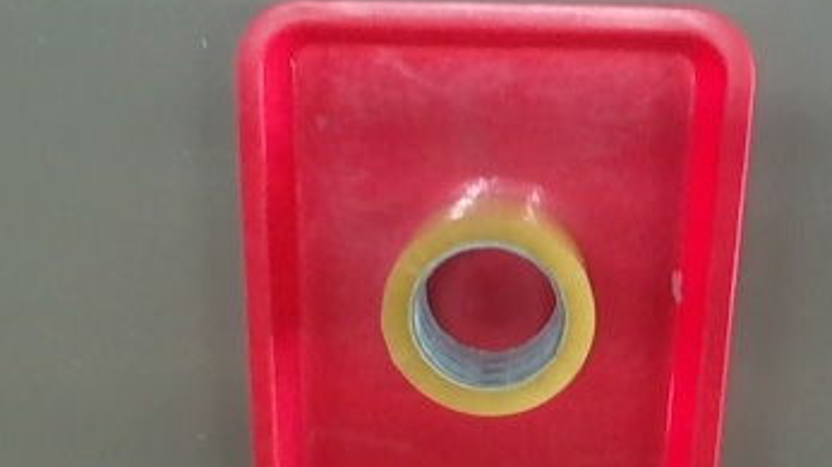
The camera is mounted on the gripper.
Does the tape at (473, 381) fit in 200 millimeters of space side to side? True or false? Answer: true
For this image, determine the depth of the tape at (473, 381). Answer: 50.4 centimeters
